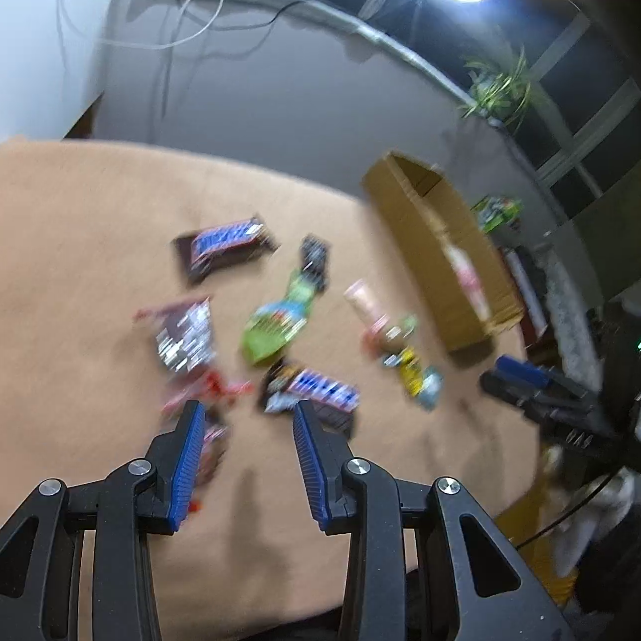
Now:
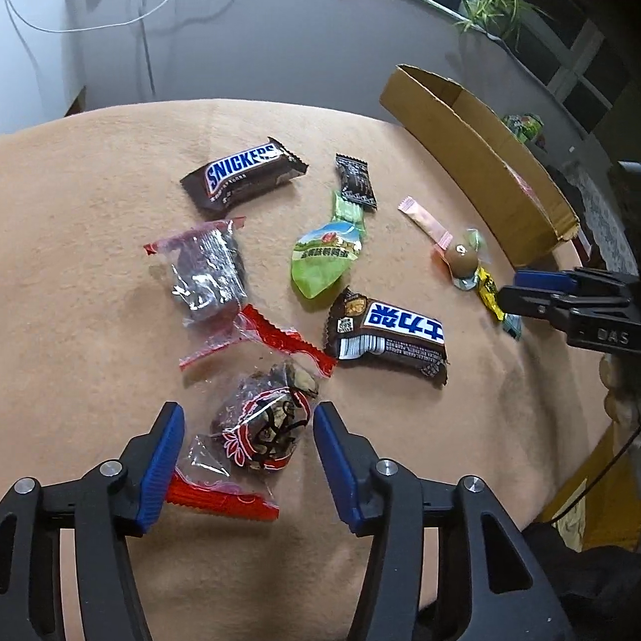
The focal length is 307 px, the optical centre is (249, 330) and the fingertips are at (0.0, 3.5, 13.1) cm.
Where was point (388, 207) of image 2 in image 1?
[337, 289]
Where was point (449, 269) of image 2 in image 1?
[376, 349]
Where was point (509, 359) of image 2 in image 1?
[416, 428]
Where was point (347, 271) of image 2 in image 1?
[288, 343]
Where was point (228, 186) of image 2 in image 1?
[210, 256]
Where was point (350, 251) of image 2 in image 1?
[294, 327]
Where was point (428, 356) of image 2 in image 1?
[337, 418]
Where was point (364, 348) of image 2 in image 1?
[285, 405]
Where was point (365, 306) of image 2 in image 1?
[295, 372]
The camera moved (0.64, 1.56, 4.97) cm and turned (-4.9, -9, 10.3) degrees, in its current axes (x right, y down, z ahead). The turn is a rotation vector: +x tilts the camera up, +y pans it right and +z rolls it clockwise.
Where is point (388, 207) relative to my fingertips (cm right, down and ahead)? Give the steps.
In image 1: (337, 289)
Lens distortion: too large to triangulate
Depth ≈ 20.1 cm
Right of the camera ≈ 10.5 cm
Down from the camera ≈ -9.3 cm
From the fingertips = (right, down, depth) - fingertips = (10.5, -9.3, 20.1) - (0.0, 3.5, 13.1) = (10.5, -12.8, 7.0) cm
Would closing now pinch that exact spot? no
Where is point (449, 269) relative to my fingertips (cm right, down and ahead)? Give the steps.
In image 1: (376, 349)
Lens distortion: too large to triangulate
Depth ≈ 18.9 cm
Right of the camera ≈ 14.8 cm
Down from the camera ≈ -4.5 cm
From the fingertips = (right, down, depth) - fingertips = (14.8, -4.5, 18.9) - (0.0, 3.5, 13.1) = (14.8, -8.0, 5.8) cm
Would closing now pinch that exact spot? no
